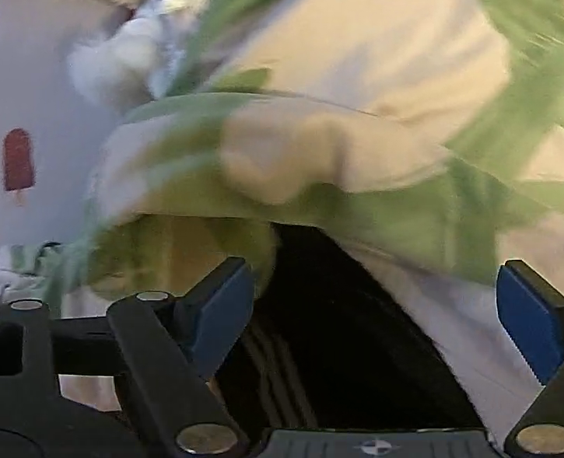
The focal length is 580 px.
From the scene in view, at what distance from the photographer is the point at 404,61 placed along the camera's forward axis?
23.1 cm

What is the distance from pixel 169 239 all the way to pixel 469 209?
11.3 centimetres

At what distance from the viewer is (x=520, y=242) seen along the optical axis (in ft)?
0.715

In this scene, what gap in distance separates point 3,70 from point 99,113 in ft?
0.235

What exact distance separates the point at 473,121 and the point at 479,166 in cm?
2.0

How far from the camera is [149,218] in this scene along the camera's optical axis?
19.4cm

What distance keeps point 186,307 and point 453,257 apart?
0.140 m

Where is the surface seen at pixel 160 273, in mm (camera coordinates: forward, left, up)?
(211, 45, -17)

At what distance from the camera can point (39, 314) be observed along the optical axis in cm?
9.5

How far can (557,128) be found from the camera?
0.784ft

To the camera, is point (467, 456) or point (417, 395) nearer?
point (467, 456)

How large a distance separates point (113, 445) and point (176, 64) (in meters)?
0.228

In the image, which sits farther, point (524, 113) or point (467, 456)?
point (524, 113)

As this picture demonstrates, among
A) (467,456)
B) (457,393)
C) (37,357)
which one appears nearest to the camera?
(467,456)

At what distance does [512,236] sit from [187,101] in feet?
0.444

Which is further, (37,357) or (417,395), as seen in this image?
(417,395)

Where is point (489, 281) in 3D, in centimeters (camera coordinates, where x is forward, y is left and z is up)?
(22.6, -8.3, -2.3)

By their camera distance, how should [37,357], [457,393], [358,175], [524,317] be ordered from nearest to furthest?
[37,357], [524,317], [358,175], [457,393]

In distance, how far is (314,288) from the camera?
0.285 m

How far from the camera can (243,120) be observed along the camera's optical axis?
0.655 ft

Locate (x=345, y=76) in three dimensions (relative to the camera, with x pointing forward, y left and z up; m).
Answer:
(0.229, -0.025, 0.061)

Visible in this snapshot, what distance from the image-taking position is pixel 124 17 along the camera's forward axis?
31.3cm

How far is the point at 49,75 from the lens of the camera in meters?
0.314
